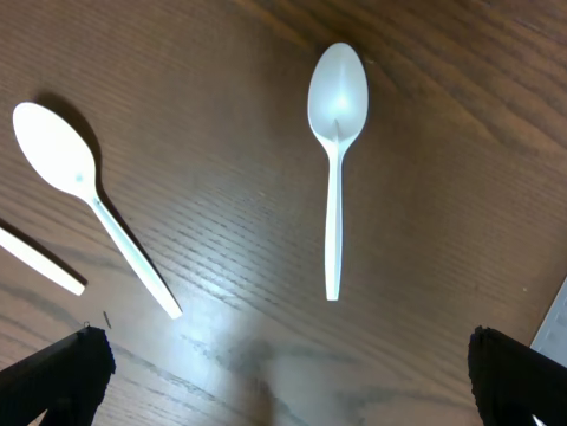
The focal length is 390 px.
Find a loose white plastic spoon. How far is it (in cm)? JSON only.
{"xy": [334, 166], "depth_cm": 25.3}
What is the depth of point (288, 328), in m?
0.279
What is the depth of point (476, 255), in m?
0.270
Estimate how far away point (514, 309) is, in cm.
27.8
